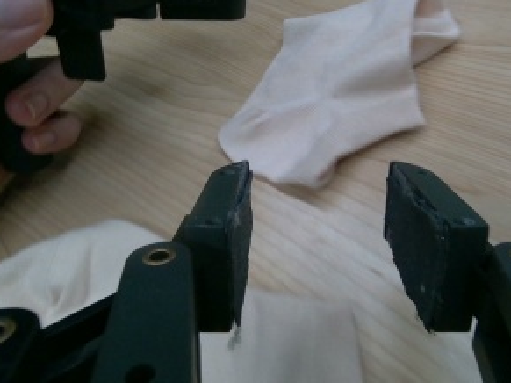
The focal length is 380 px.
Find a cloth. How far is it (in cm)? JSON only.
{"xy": [332, 101], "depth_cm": 19.1}
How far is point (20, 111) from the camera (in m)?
0.177
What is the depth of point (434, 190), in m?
0.082
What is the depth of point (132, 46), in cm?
27.0
